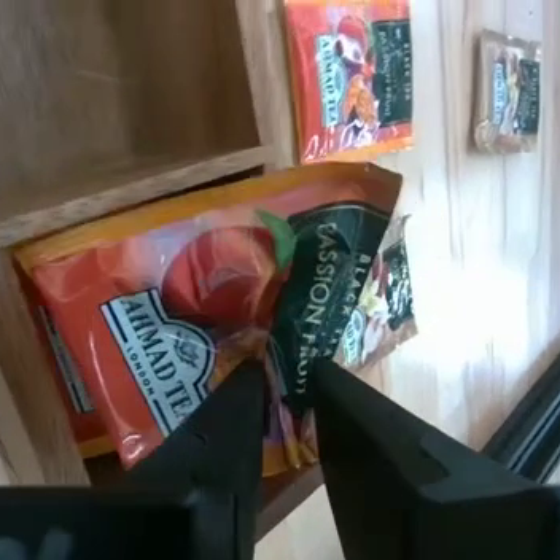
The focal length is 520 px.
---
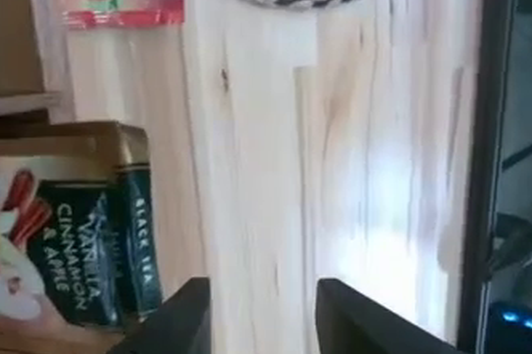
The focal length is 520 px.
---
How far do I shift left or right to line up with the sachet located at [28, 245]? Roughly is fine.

0.06 m left

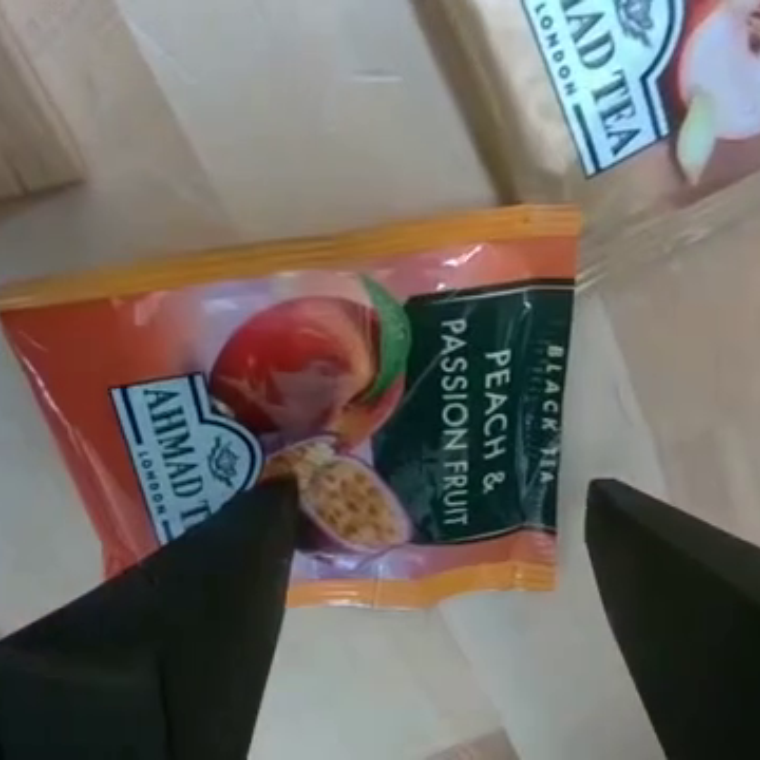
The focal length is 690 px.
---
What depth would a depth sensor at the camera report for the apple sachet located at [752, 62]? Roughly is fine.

0.08 m

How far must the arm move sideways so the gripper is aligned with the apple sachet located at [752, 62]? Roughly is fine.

0.03 m right

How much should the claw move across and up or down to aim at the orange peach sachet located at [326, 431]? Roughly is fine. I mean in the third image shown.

0.02 m left and 0.02 m up

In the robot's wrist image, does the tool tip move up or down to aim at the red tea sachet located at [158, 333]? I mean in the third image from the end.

up

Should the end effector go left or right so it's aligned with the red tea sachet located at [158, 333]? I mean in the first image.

left

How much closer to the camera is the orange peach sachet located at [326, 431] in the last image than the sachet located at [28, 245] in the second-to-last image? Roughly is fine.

0.05 m

